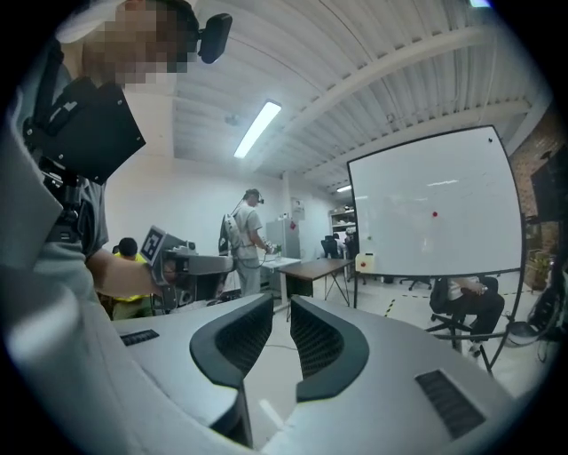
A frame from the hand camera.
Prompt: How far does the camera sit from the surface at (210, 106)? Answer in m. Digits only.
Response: 1.714

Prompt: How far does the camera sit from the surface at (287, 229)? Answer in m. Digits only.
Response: 3.405

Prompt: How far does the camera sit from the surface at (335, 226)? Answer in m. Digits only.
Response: 5.582

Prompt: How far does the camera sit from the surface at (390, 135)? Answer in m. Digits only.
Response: 2.363

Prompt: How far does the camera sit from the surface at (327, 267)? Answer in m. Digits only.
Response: 1.867

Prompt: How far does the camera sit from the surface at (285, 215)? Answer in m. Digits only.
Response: 3.600

